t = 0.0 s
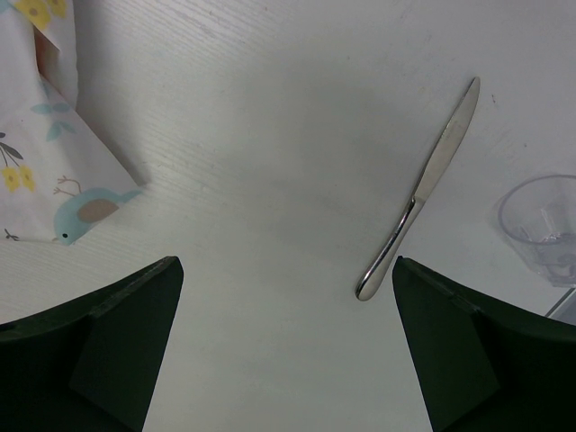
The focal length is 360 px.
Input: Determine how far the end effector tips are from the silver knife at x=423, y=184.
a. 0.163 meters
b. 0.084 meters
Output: a.
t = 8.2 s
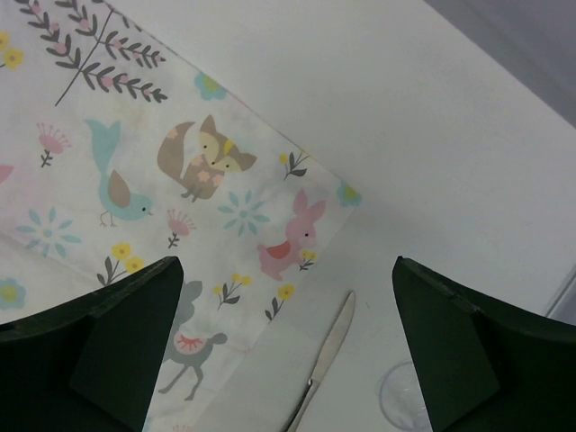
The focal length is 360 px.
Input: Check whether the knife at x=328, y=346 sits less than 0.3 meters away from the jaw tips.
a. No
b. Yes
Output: b.
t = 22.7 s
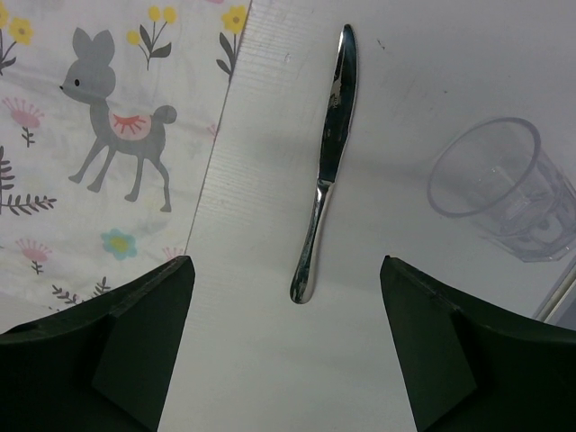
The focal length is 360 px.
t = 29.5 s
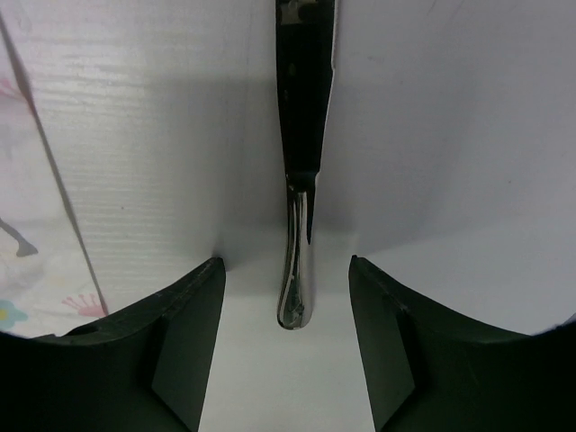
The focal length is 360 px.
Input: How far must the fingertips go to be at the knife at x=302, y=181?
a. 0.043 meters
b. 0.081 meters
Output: a.
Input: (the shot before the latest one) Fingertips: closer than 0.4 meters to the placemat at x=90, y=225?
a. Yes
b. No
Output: a.
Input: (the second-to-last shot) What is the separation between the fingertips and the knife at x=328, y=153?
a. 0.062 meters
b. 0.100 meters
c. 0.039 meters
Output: b.
